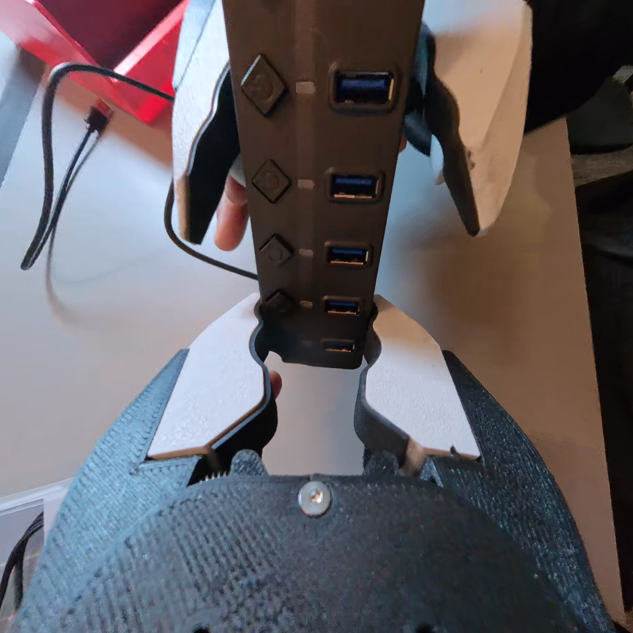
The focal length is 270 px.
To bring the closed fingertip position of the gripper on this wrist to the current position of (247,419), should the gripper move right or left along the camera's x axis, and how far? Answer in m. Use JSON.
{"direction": "left", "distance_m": 0.017}

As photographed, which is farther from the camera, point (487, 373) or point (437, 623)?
point (487, 373)

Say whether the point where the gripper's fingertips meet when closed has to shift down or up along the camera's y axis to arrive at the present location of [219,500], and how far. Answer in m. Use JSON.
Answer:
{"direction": "down", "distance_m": 0.043}

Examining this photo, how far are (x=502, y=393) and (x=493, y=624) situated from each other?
190mm

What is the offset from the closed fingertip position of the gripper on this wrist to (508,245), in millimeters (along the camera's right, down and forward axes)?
(156, -48, 71)

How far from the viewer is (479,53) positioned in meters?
0.068

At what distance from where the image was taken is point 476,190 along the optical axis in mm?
68

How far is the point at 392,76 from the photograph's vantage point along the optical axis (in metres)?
0.065

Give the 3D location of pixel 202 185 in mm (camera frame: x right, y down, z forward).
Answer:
(-41, -47, 94)

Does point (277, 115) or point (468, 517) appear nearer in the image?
point (468, 517)

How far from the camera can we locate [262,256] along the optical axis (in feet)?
0.325

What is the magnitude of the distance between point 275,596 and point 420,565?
0.075ft

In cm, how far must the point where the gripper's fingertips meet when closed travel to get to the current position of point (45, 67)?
47.8

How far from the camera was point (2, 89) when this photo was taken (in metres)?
0.324

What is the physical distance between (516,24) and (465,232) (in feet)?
0.567

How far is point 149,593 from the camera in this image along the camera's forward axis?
1.54 inches

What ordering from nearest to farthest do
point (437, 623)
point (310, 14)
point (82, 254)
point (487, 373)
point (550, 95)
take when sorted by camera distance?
point (437, 623), point (310, 14), point (487, 373), point (550, 95), point (82, 254)

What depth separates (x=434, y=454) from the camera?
0.061 meters

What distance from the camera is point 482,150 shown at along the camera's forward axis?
66 millimetres

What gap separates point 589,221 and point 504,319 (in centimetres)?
11.8

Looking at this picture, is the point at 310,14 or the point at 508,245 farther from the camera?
the point at 508,245

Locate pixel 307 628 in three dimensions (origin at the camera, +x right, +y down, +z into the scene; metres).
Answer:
(-0.001, 0.043, 0.036)

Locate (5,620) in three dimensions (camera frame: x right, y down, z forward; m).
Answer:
(-0.225, 0.219, 0.192)

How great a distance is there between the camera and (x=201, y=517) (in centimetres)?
4.7

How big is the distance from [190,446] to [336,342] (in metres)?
0.070

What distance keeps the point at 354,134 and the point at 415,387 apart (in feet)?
0.243

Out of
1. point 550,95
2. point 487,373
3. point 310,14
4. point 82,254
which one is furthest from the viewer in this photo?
point 82,254
